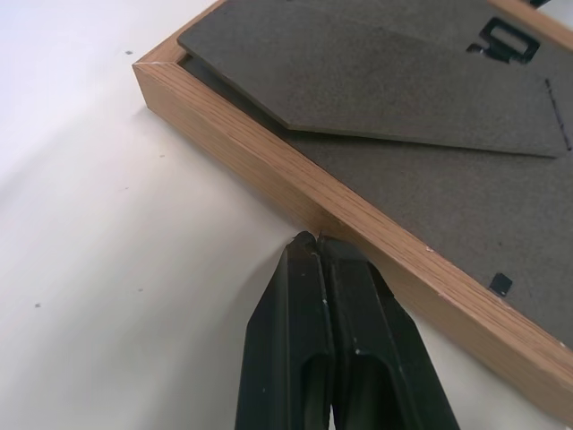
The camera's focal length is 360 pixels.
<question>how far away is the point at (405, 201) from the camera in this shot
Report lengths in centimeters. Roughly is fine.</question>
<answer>10 centimeters</answer>
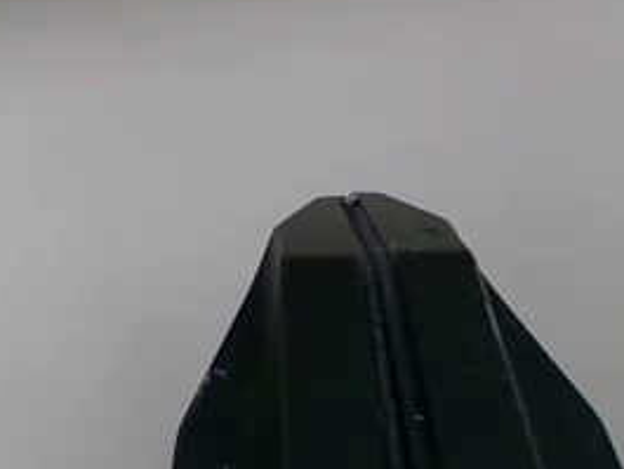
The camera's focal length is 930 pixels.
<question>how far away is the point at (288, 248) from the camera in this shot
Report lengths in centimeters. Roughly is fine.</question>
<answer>8 centimeters</answer>
